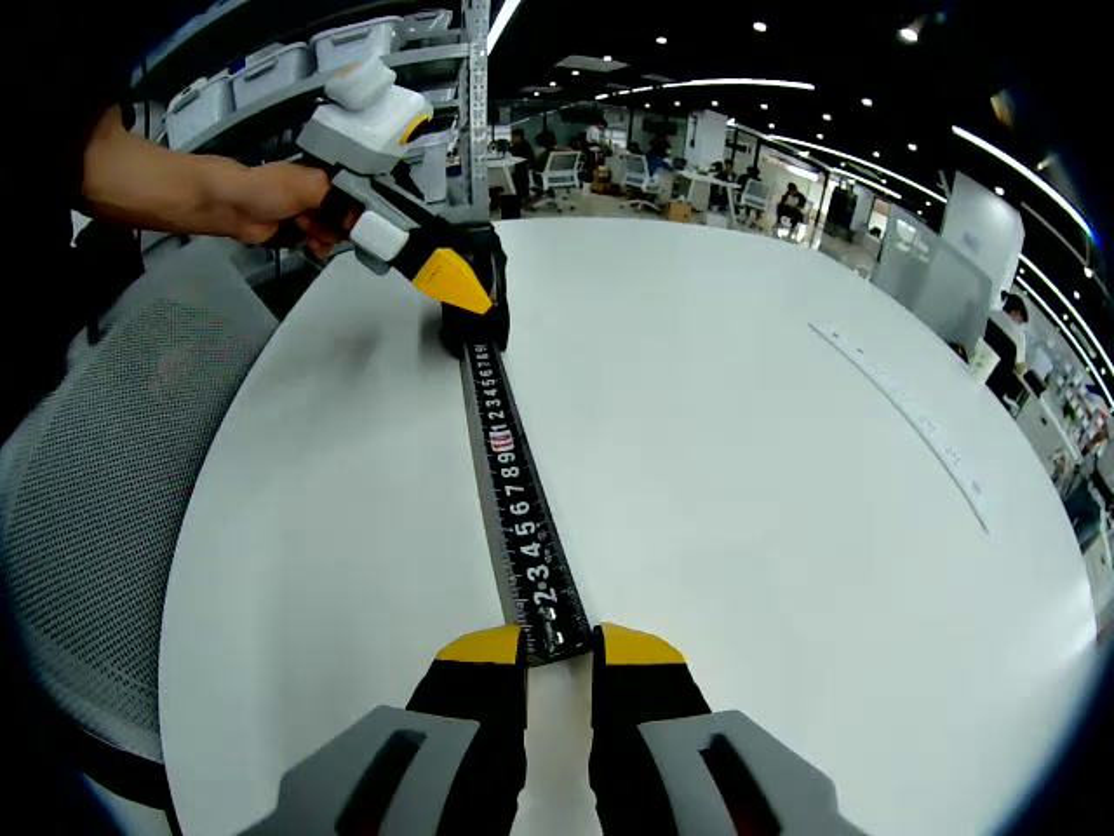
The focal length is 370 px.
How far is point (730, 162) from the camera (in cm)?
385.3
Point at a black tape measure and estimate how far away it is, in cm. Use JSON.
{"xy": [531, 566], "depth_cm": 12.8}
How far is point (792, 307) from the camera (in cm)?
33.9
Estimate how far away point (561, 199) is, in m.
3.91
